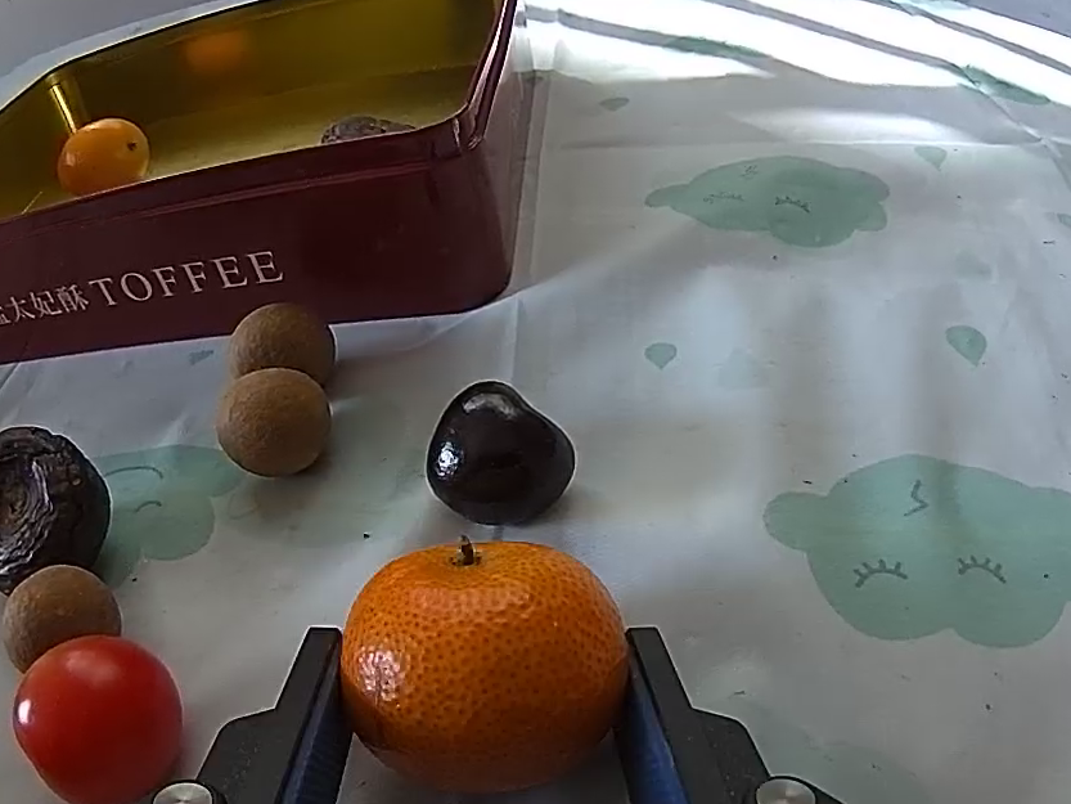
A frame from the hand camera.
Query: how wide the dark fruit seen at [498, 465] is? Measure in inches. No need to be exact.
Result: 1 in
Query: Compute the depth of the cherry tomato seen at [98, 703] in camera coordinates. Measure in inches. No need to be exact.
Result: 4 in
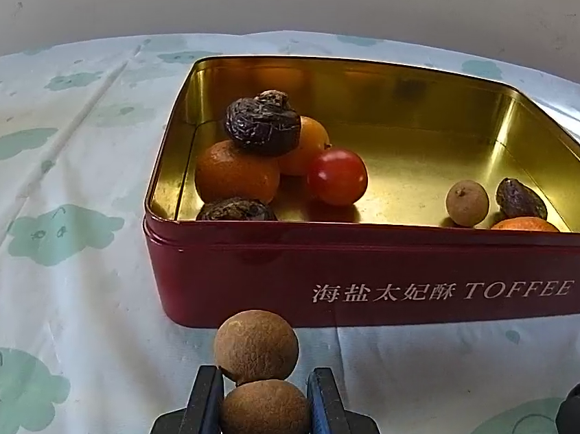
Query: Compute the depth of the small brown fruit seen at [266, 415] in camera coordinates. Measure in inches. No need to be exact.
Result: 4 in
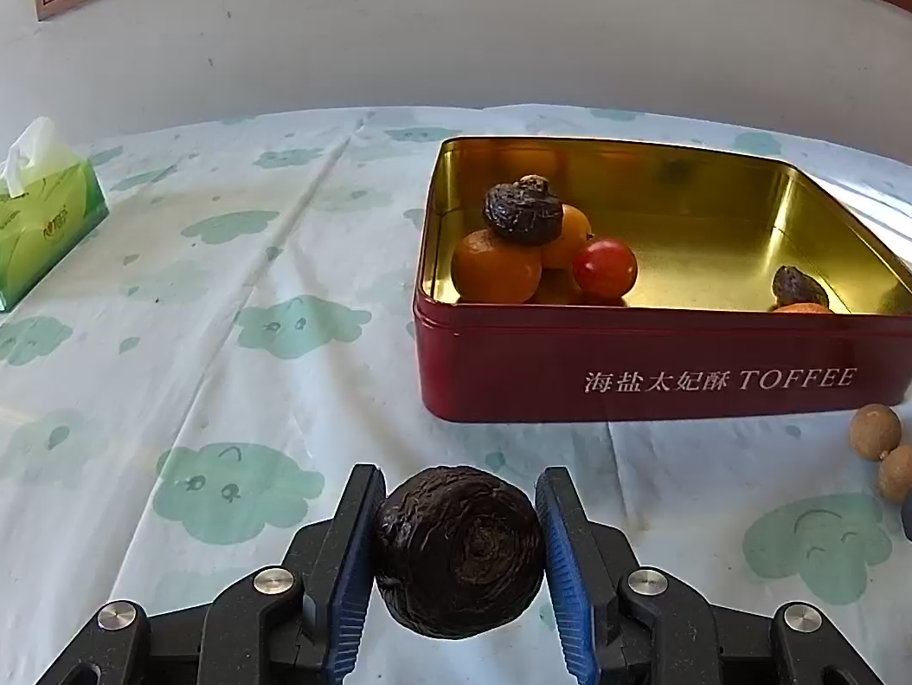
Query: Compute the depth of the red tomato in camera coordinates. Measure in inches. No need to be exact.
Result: 9 in
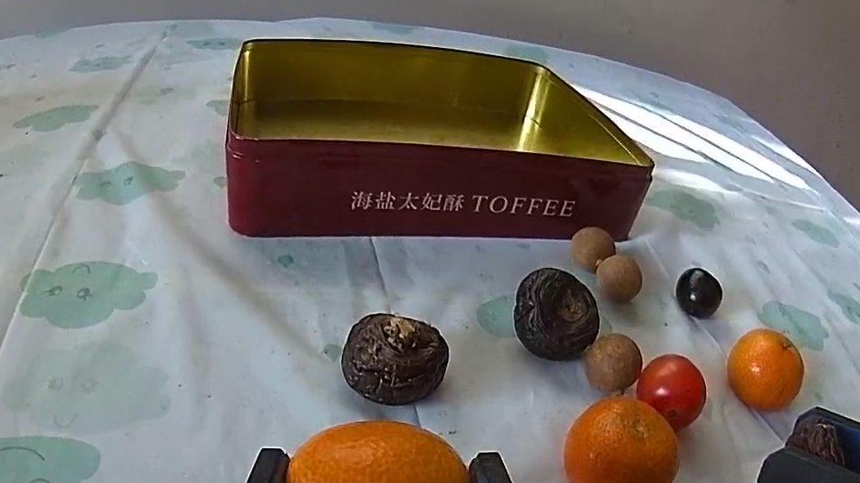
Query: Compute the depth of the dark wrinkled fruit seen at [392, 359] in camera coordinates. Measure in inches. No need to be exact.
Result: 7 in
